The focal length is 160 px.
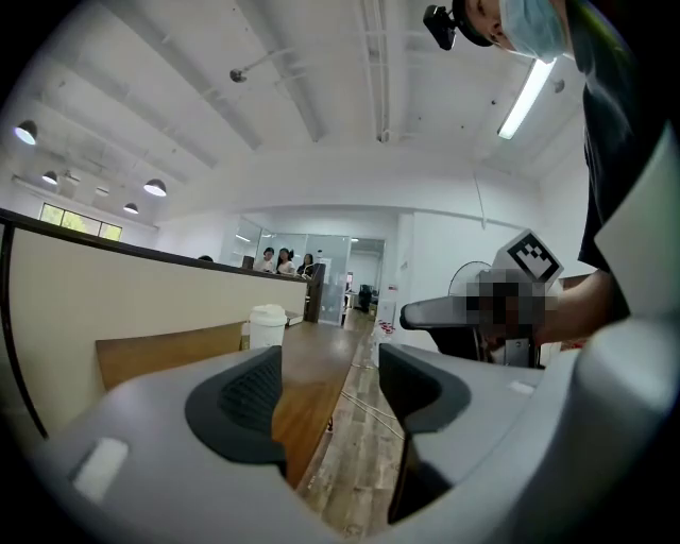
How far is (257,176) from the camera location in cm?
274.5

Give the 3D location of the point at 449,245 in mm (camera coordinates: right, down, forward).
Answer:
(1531, -311, 1877)

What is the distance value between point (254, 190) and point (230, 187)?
2.706ft

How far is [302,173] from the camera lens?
250.2 cm

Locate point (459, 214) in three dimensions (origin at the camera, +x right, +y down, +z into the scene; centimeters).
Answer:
(173.5, -77.4, 186.0)

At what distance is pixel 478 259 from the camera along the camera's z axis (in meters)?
1.74

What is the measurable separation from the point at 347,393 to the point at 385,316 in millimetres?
1876

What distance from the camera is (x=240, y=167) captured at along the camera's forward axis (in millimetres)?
2928

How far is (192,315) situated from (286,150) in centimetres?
340.0

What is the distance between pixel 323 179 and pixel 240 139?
211.2 cm

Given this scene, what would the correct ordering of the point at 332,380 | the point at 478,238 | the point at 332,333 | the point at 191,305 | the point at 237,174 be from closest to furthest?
the point at 332,380, the point at 191,305, the point at 332,333, the point at 478,238, the point at 237,174

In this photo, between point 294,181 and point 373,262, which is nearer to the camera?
point 294,181

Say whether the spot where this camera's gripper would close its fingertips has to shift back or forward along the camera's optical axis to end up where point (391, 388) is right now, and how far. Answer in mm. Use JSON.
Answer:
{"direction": "back", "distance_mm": 34}

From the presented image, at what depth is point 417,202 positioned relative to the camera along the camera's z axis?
2.02 metres

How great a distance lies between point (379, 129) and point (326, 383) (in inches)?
119.44

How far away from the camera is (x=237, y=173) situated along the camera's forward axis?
2916 millimetres

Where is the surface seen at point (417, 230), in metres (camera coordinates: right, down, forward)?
(1.107, -0.534, 2.020)

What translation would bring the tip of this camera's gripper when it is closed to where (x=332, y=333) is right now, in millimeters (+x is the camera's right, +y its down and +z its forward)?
(-30, 303, 744)

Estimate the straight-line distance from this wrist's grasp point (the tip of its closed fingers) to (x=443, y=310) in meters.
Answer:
0.09

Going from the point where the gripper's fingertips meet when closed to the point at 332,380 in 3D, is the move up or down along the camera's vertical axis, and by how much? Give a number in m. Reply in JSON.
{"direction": "down", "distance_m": 0.256}

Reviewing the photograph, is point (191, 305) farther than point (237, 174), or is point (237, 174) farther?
point (237, 174)

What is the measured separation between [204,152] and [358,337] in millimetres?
4739

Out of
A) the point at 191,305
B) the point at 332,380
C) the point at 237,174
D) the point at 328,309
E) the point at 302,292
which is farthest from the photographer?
the point at 328,309

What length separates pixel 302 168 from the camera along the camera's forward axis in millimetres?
2525

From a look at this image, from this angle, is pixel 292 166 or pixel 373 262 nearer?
pixel 292 166

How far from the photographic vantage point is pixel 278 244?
4.62 meters

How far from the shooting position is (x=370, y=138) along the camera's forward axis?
7.614ft
